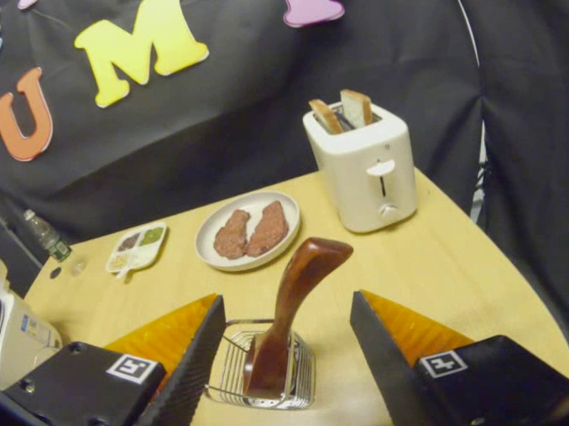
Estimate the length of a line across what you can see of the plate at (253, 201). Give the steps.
True size ≈ 20.0 cm
Edges: (198, 257), (298, 207)
Size in pixels = √((298 − 198)² + (257 − 207)²) = 112 px
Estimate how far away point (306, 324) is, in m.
0.279
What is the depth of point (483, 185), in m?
0.793
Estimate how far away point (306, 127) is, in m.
0.430
